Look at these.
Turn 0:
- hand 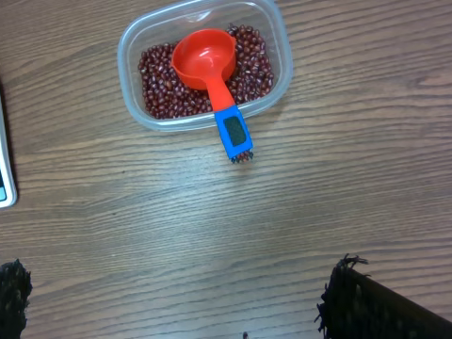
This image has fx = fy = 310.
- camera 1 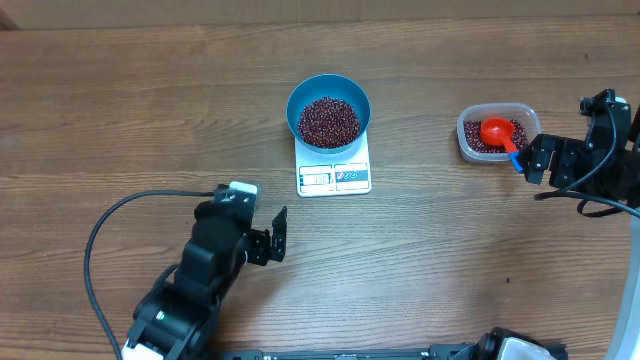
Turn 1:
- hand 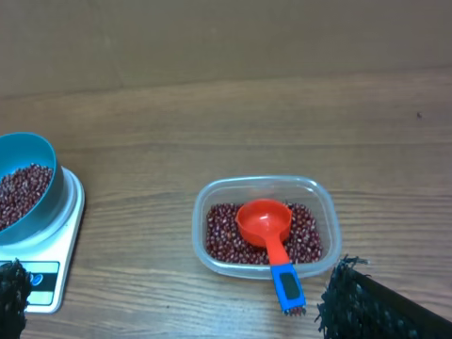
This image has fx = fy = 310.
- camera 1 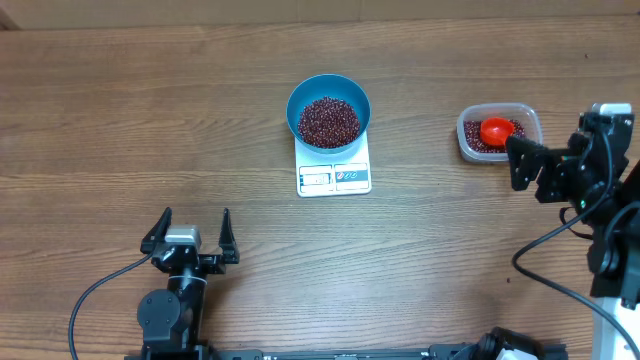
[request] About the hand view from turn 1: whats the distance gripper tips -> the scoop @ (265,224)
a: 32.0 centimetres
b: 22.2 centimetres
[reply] a: 32.0 centimetres
